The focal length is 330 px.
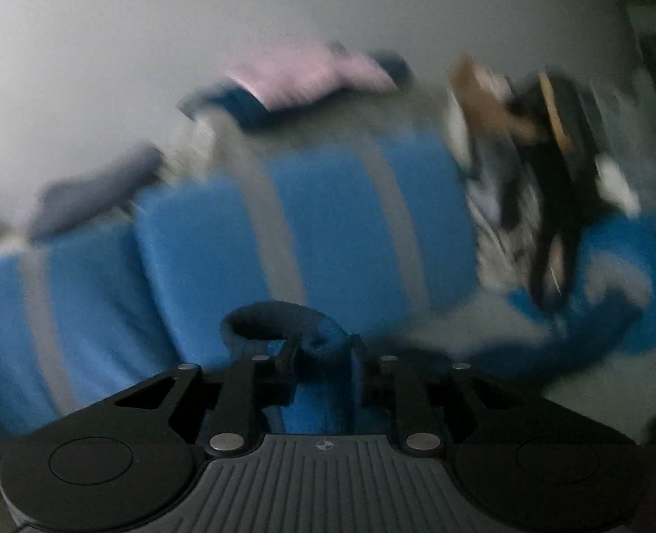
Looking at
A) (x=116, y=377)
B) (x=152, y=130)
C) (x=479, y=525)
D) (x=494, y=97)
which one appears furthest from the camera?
(x=494, y=97)

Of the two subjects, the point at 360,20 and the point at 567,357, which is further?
the point at 360,20

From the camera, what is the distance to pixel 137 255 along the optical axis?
1.427 ft

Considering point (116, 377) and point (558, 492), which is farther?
point (116, 377)

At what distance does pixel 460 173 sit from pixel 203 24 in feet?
2.097

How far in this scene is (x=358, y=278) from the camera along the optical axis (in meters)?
0.520

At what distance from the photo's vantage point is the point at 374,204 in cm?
52.7

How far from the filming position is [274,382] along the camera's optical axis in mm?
95

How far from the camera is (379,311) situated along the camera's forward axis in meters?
0.539

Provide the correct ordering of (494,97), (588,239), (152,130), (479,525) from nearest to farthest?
(479,525) → (588,239) → (152,130) → (494,97)

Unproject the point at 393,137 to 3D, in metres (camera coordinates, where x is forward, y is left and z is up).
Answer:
(0.588, -0.124, 0.243)

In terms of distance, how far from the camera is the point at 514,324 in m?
0.531

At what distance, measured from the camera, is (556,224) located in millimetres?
542

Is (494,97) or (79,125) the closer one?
(79,125)

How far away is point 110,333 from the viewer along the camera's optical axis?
1.255ft

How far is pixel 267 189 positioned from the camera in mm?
477

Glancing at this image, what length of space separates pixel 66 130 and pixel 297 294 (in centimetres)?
63.9

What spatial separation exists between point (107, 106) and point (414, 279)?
0.730 metres

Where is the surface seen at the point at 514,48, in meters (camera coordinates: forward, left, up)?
(0.822, -0.642, 0.746)

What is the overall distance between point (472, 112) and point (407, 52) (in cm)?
23.7

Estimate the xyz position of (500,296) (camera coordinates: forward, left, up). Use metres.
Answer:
(0.609, -0.351, -0.061)

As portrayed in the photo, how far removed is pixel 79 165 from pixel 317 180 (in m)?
0.547

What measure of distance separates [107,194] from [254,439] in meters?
0.561
